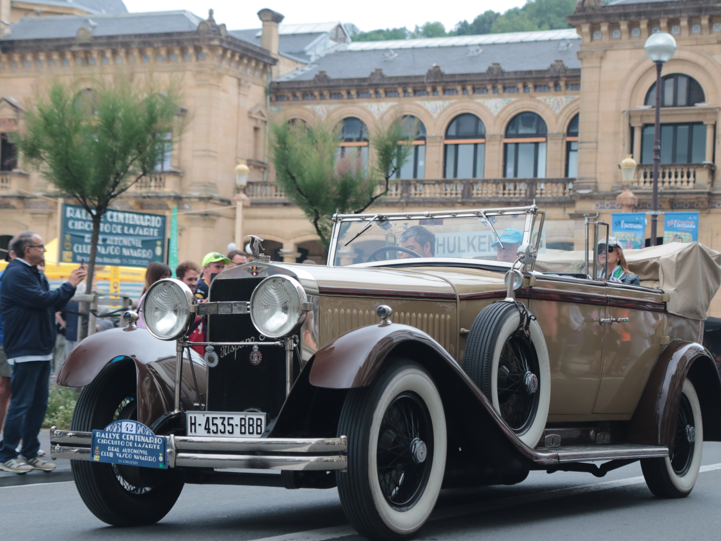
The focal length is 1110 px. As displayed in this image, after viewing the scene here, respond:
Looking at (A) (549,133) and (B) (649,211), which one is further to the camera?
(A) (549,133)

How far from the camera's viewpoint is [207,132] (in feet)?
133

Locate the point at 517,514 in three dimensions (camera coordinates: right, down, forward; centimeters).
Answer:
(102, 158, 715)

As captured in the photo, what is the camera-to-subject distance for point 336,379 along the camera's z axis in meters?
5.47

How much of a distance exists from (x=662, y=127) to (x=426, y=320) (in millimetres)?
30839

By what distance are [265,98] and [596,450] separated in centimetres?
3804

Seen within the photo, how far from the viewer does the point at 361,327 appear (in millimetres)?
6061

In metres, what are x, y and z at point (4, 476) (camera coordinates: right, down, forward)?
(-2.85, 1.65, 8.81)

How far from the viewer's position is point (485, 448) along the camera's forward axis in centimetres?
640

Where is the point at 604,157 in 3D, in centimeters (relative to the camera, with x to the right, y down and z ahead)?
(801, -369, 3640)

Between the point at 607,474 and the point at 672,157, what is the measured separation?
27.4 m

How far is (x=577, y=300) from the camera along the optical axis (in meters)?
7.57

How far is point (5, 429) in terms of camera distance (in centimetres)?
891

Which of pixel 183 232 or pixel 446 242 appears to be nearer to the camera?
pixel 446 242

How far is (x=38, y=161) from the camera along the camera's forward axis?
59.3ft

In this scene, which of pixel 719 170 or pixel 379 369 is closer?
pixel 379 369

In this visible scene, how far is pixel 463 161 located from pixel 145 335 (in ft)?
119

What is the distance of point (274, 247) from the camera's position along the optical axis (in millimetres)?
43379

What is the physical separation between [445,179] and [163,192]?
10.2 meters

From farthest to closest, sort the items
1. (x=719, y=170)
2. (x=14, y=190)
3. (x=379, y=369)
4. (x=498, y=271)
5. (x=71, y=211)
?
(x=14, y=190), (x=719, y=170), (x=71, y=211), (x=498, y=271), (x=379, y=369)

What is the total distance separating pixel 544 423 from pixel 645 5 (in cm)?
3096

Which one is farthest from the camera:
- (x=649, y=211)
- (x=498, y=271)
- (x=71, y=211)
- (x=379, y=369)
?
(x=649, y=211)

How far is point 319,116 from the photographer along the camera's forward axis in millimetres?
43752
